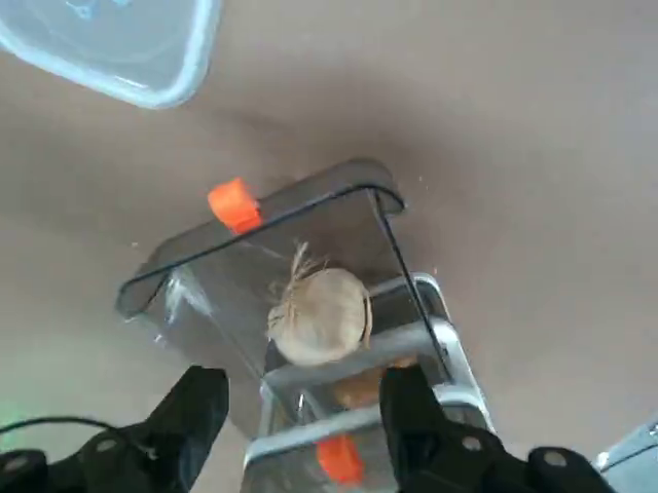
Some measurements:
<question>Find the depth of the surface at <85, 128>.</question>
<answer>I'd say 8.9in.</answer>
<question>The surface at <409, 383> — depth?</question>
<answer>Roughly 4.8in from the viewpoint.</answer>
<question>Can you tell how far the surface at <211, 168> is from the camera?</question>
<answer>Somewhere near 9.3in.</answer>
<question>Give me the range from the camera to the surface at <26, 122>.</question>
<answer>8.8in or so.</answer>
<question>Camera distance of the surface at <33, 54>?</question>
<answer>8.0in.</answer>
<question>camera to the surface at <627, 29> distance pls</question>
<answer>It's roughly 7.8in from the lens.</answer>
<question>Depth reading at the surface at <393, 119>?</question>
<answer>It's roughly 8.7in from the lens.</answer>
